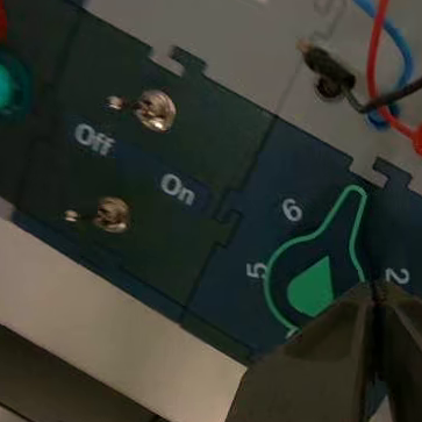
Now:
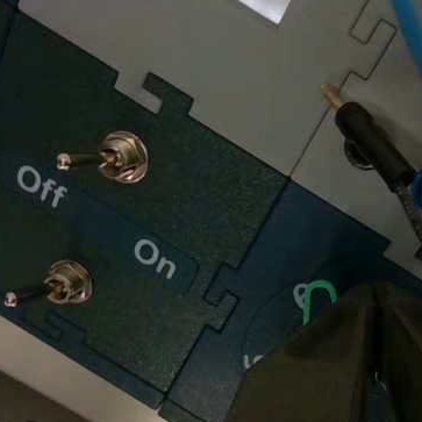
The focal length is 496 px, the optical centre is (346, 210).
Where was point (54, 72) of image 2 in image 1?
[107, 52]
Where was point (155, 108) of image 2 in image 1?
[179, 72]
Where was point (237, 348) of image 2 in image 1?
[242, 259]
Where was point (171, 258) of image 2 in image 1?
[190, 188]
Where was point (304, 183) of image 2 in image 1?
[287, 118]
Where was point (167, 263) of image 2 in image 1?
[187, 192]
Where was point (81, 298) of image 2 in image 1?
[121, 227]
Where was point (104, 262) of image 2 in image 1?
[139, 196]
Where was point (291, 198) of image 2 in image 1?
[278, 130]
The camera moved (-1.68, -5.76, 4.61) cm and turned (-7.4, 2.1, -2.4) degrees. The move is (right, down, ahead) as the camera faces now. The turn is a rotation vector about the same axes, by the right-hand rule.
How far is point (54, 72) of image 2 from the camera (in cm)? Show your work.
Match in image 1: (107, 52)
Lens distortion: small
Without the rotation = (107, 52) rotated by (7.4, -2.1, 2.4) degrees = (79, -37)
Shift in y = -37 - 72 = -109 px
Pixels from centre = -37 - 210 = -247 px
Depth = (focal length × move down - pixels from centre × move ahead) / shift = (496 × (-5.76) - (-247) × 4.61) / (-109) = (-2856.96 - (-1138.67)) / (-109) = -1718.29 / (-109) = 15.8 cm
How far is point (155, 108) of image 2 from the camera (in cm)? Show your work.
Match in image 1: (179, 72)
Lens distortion: small
Without the rotation = (179, 72) rotated by (7.4, -2.1, 2.4) degrees = (158, -10)
Shift in y = -10 - 108 = -118 px
Pixels from centre = -10 - 210 = -220 px
Depth = (focal length × move down - pixels from centre × move ahead) / shift = (496 × (-5.76) - (-220) × 4.61) / (-118) = (-2856.96 - (-1014.2)) / (-118) = -1842.76 / (-118) = 15.6 cm
